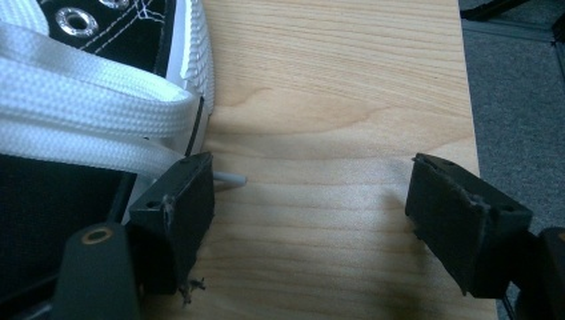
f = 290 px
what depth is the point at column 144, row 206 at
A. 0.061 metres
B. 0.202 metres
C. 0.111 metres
A
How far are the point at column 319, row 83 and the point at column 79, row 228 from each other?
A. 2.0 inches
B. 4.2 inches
B
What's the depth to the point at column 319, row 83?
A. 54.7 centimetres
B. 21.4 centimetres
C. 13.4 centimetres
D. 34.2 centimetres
C
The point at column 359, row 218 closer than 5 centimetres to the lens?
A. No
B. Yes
A
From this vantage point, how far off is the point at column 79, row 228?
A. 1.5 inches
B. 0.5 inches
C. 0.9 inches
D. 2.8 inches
D
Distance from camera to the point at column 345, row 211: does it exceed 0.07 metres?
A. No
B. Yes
B
